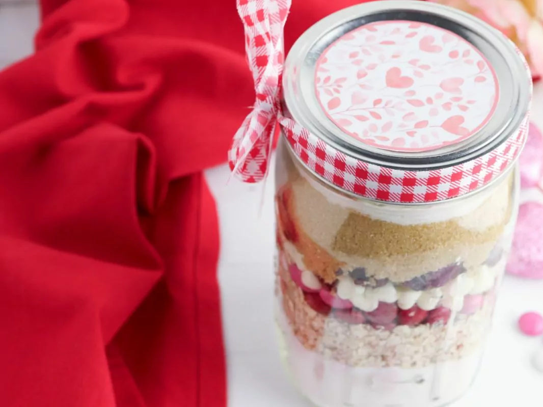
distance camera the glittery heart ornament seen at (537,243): About 503 mm from the camera.
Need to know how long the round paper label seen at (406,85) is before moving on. Somewhere around 68 mm.
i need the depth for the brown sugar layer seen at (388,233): About 391 mm.
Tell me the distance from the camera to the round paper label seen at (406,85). Estimated at 398 mm.
